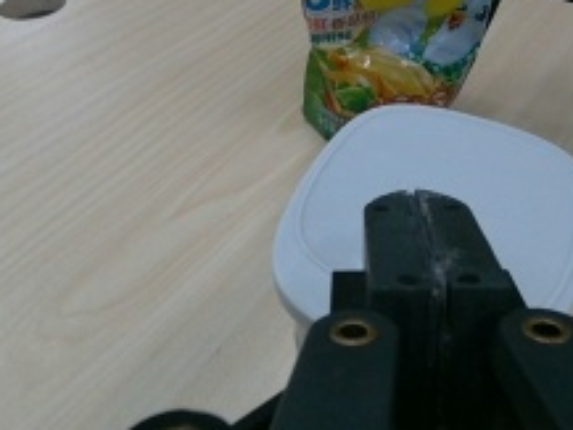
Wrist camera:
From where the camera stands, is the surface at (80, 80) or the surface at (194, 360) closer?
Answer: the surface at (194, 360)
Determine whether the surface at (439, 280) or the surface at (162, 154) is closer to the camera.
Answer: the surface at (439, 280)
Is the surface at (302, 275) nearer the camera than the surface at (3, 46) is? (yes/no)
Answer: yes
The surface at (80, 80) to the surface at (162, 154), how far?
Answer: 96 millimetres
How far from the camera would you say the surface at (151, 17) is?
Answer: 436 millimetres
